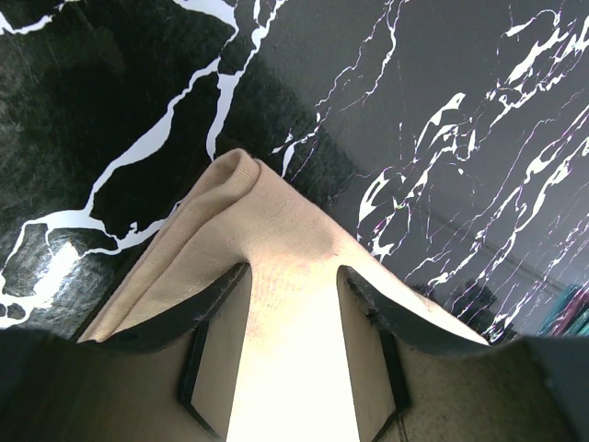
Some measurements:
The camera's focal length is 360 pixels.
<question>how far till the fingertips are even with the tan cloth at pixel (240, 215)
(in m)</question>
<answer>0.006 m</answer>
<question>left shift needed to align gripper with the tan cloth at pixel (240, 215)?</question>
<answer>yes</answer>
